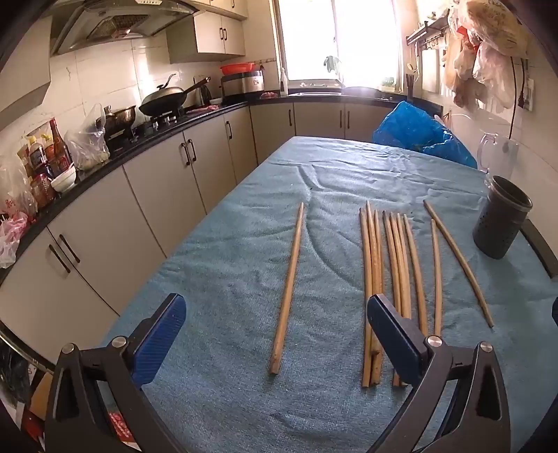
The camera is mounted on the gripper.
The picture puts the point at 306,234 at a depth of 27.1 centimeters.
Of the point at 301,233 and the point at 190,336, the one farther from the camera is the point at 301,233.
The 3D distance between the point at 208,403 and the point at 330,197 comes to 31.6 centimeters.
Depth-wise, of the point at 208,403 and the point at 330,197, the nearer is the point at 208,403.
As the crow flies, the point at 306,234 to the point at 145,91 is 162.4 centimeters.
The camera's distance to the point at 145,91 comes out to 106.7 centimeters.
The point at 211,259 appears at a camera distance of 24.5 centimeters.
